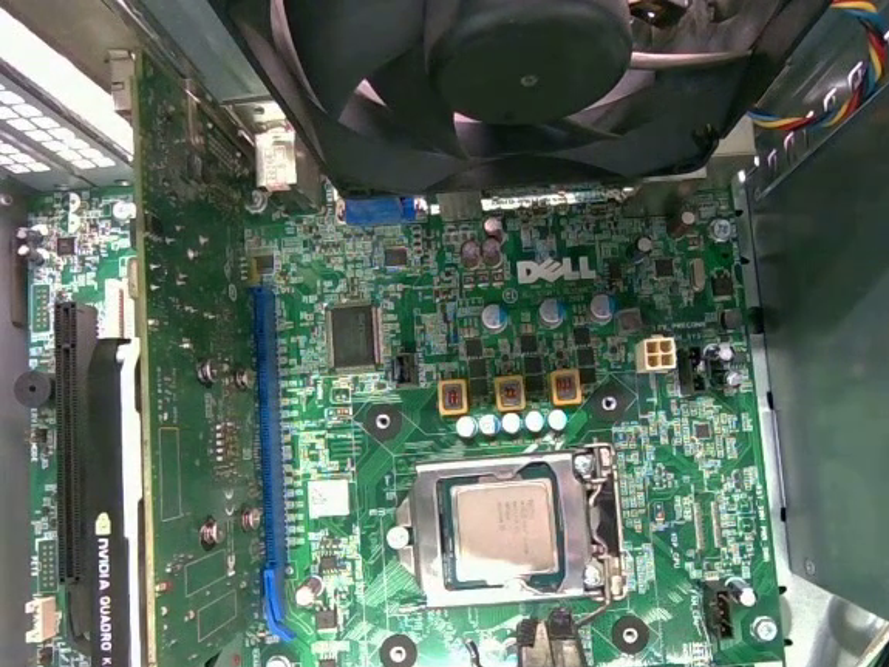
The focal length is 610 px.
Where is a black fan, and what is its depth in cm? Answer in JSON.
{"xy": [495, 62], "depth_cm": 10.7}
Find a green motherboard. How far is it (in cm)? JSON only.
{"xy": [648, 448], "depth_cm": 20.2}
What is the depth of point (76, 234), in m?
0.207
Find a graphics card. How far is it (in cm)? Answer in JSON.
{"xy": [93, 511], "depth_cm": 13.1}
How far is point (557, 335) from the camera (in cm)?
20.5
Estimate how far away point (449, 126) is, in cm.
14.0
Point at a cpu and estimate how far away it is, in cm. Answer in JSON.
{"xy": [498, 531], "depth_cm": 19.4}
